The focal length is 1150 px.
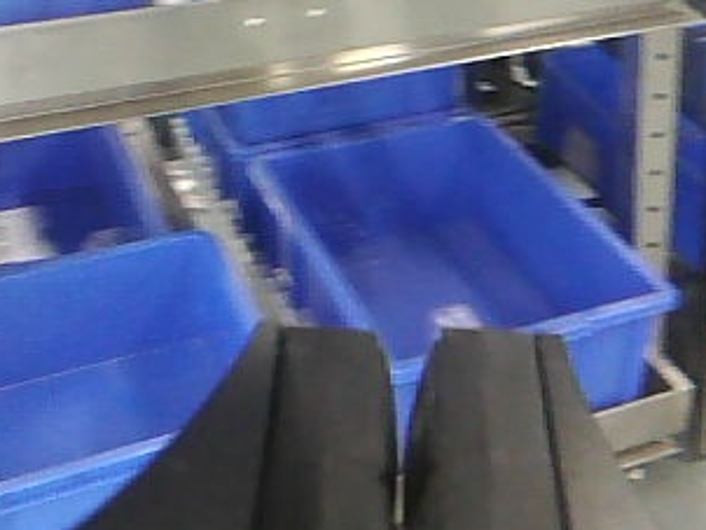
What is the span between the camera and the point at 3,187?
157.1cm

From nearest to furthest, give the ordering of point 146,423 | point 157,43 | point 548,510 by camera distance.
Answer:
1. point 548,510
2. point 157,43
3. point 146,423

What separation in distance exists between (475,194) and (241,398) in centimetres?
149.6

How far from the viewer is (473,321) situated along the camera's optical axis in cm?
142.7

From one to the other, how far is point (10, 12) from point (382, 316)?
0.645 meters

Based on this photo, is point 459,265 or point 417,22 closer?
point 417,22

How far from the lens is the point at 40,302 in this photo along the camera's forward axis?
130.0 cm

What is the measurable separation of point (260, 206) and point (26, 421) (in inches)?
14.41

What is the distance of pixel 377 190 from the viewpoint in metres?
1.553

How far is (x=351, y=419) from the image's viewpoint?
10.4cm

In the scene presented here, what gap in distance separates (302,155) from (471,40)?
0.473 metres

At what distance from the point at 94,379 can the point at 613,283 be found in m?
0.599

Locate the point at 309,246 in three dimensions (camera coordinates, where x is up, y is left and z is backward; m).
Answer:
(0.021, 0.050, -1.329)

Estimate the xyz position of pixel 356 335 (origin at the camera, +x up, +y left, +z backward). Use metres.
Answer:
(-0.007, 0.000, -0.118)

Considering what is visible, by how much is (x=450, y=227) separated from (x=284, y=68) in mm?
646

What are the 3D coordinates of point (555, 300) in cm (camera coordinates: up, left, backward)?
(-4.4, -25.0, -144.8)

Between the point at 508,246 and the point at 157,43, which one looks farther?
the point at 508,246

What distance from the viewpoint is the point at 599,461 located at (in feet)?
0.326

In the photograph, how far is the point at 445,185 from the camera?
159.2 cm

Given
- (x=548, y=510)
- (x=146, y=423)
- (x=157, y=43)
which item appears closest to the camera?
(x=548, y=510)

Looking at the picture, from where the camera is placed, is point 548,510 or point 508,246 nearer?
point 548,510

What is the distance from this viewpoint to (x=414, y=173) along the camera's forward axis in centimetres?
156.5

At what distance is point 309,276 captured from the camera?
1338 mm
